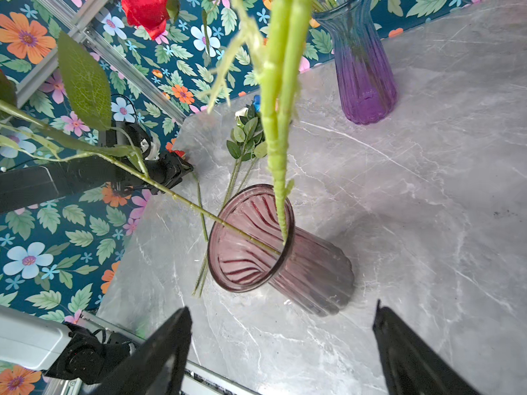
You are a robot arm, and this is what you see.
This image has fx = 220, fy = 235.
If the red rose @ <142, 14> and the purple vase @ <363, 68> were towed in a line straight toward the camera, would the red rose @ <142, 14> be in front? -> Yes.
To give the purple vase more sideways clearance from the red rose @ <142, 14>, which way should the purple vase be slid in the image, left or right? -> Right.
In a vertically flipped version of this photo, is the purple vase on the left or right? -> Right.
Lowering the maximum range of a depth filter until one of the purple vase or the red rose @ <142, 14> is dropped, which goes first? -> The purple vase.
